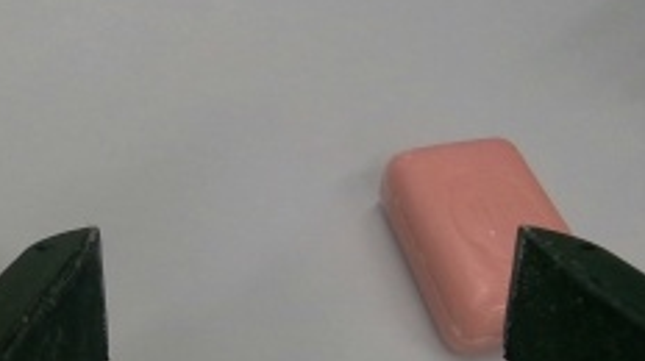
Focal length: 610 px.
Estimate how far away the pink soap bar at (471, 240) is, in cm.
21.1
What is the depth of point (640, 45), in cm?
31.1
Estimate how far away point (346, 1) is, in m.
0.325
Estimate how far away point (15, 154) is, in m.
0.256
